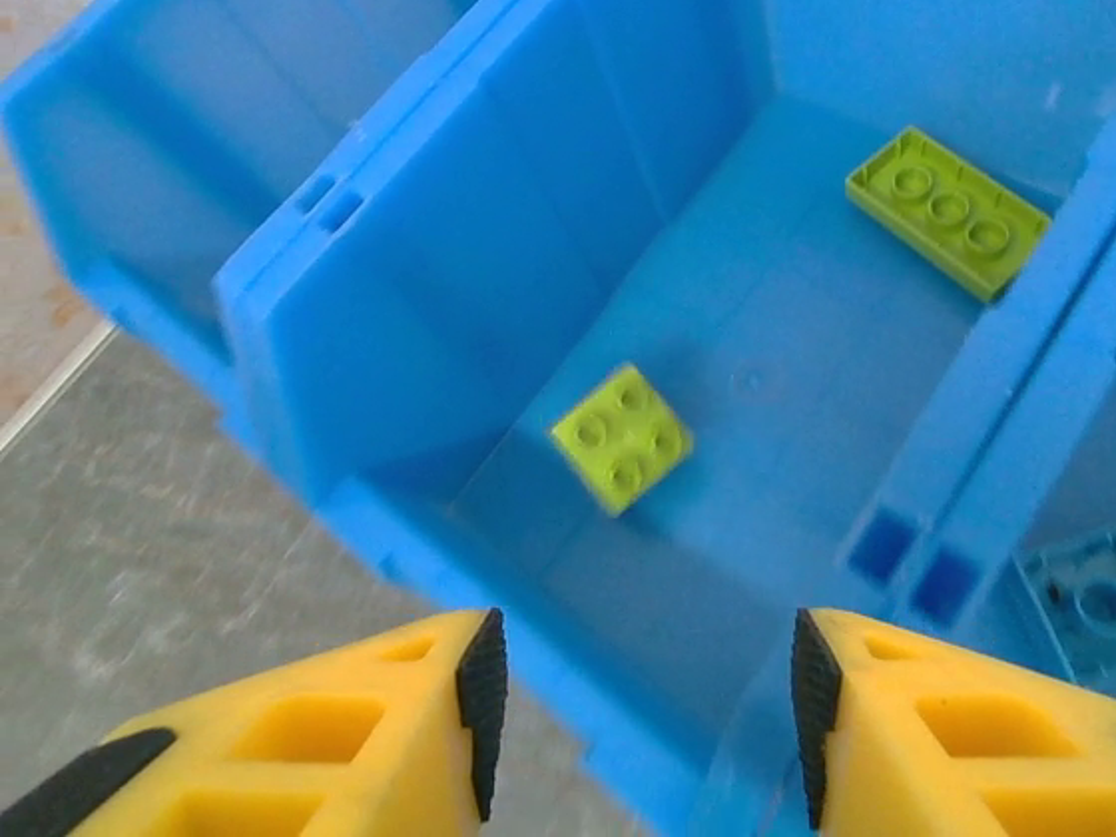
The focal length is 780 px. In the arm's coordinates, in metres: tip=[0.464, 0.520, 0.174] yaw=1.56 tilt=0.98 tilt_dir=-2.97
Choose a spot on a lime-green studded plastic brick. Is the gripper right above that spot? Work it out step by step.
Lime-green studded plastic brick: pixel (953, 214)
Going straight down, the gripper lands at: (779, 721)
Offset right in the picture ≈ 0.071 m
Offset up in the picture ≈ 0.150 m
Picture right, in the arm's axes = (cos(yaw), sin(yaw)) = (cos(1.56), sin(1.56)) = (0.011, 1.000)
Picture up, in the arm's axes = (-sin(yaw), cos(yaw)) = (-1.000, 0.011)
Move = offset right × picture right + offset up × picture up = 0.071 × (0.011, 1.000) + 0.150 × (-1.000, 0.011) = (-0.149, 0.073) m
Goal = tip + move = (0.464, 0.520) + (-0.149, 0.073) = (0.315, 0.593) m
Length of the move = √((-0.149)² + 0.073²) = 0.166 m
Lined up (within 0.02 m)? 0.166 ≥ 0.02, so no
